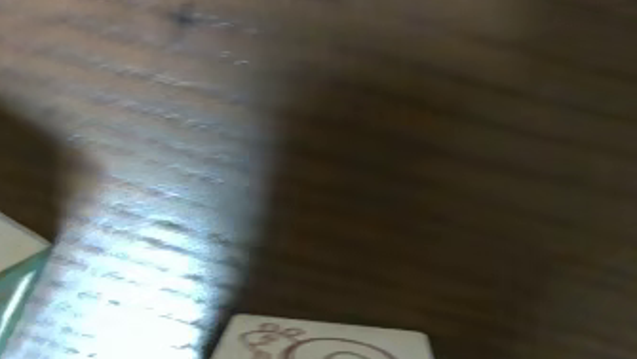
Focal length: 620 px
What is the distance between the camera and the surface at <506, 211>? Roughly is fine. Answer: Somewhere near 9 centimetres.
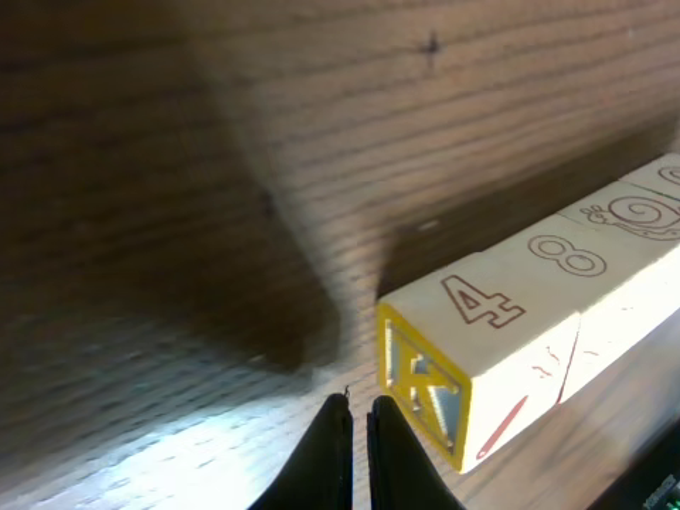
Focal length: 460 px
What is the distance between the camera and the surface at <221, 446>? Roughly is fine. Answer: Somewhere near 9 centimetres.
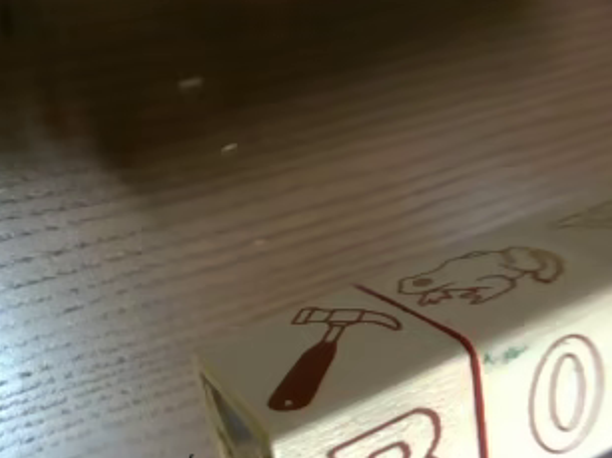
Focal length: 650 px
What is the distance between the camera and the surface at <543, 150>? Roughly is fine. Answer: Somewhere near 22 centimetres.
